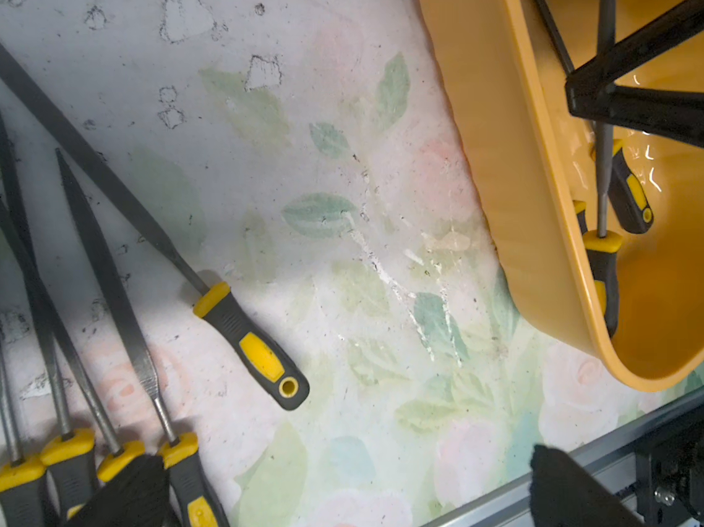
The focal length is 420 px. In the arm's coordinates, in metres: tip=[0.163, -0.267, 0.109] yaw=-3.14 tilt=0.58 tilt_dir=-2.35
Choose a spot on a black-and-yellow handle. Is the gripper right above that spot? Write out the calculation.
Black-and-yellow handle: pixel (271, 367)
Spot straight below the gripper: (263, 332)
Error right in the image: about 0.002 m
Error up in the image: about -0.013 m
Image right, in the arm's axes = (cos(yaw), sin(yaw)) = (cos(-3.14), sin(-3.14)) = (-1.000, -0.002)
Image up, in the arm's axes = (-sin(yaw), cos(yaw)) = (0.002, -1.000)
Move = error right * image right + error up * image up = 0.002 * (-1.000, -0.002) + (-0.013) * (0.002, -1.000) = (-0.002, 0.013) m
Goal = tip + move = (0.163, -0.267) + (-0.002, 0.013) = (0.161, -0.254) m
Distance to move = sqrt((-0.002)^2 + 0.013^2) = 0.013 m
Lined up (within 0.02 m)? 0.013 < 0.02, so yes
